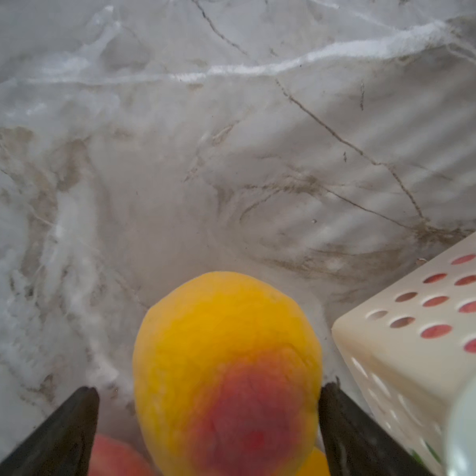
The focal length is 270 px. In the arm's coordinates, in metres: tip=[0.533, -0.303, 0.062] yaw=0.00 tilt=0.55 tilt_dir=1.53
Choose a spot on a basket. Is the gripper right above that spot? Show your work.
Basket: pixel (436, 344)
Spot straight below the gripper: (206, 363)
Error right in the picture ≈ 0.065 m
Error up in the picture ≈ 0.022 m
Picture right, in the arm's axes = (cos(yaw), sin(yaw)) = (cos(0.00), sin(0.00)) = (1.000, 0.000)
Picture up, in the arm's axes = (-sin(yaw), cos(yaw)) = (0.000, 1.000)
Move = error right * picture right + error up * picture up = 0.065 * (1.000, 0.000) + 0.022 * (0.000, 1.000) = (0.065, 0.022) m
Goal = tip + move = (0.533, -0.303) + (0.065, 0.022) = (0.598, -0.281) m
Length of the move = sqrt(0.065^2 + 0.022^2) = 0.069 m
Lined up (within 0.02 m)? 0.069 >= 0.02, so no
